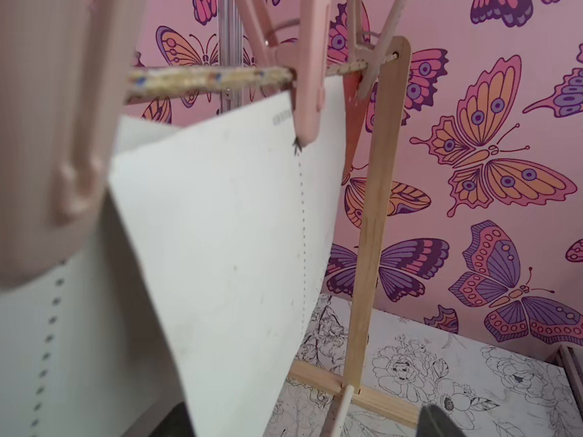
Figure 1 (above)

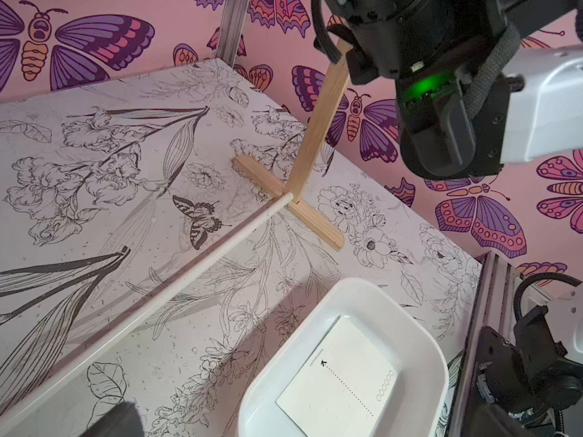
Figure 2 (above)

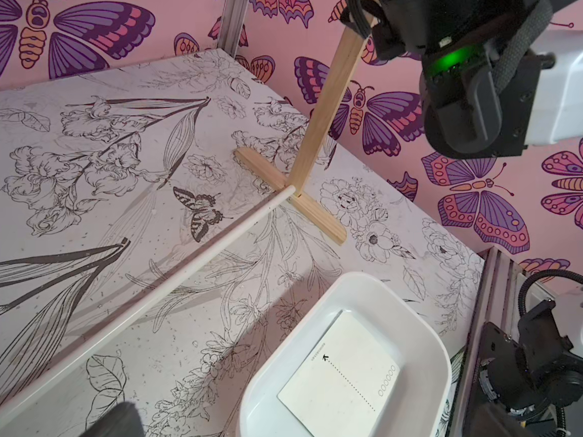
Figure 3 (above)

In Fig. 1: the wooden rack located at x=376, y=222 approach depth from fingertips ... 0.287 m
